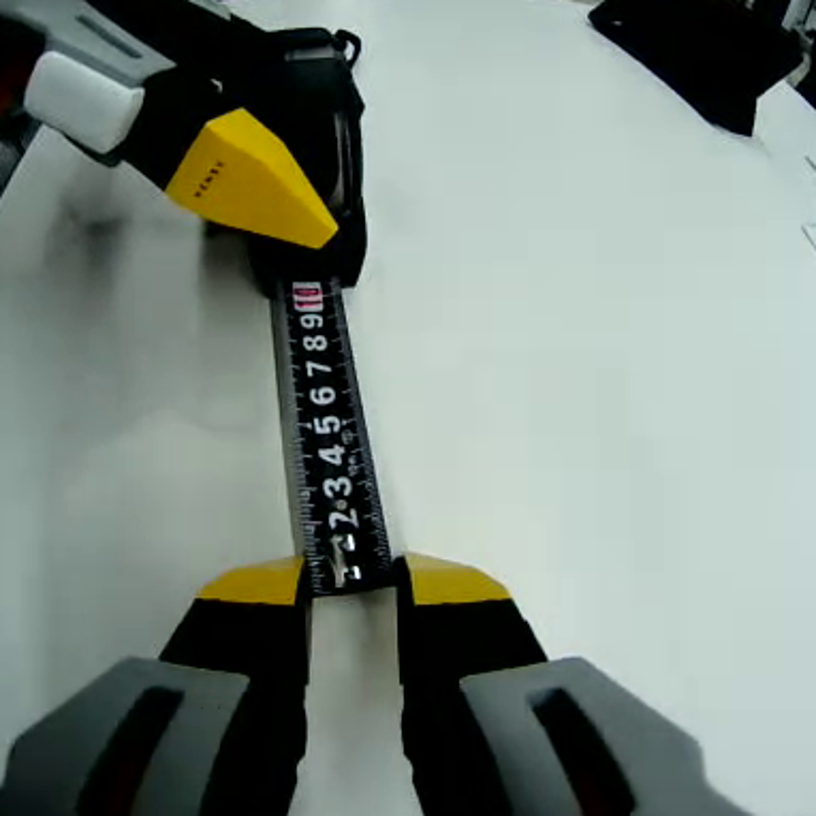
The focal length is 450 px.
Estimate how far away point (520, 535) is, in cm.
12.7
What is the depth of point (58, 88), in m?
0.091
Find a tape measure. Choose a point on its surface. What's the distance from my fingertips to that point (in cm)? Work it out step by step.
Where the fingertips would meet: pixel (354, 552), depth ≈ 12.5 cm
Tape measure: pixel (330, 462), depth ≈ 12.9 cm
Ahead = object depth - fingertip depth = 12.9 - 12.5 = 0.4 cm
Right of the fingertips ≈ -0.7 cm
Down from the fingertips ≈ -2.8 cm
Straight-line distance = √(ahead² + right² + down²) = √(0.4² + (-0.7)² + (-2.8)²) = 2.9 cm
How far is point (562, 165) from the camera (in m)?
0.218
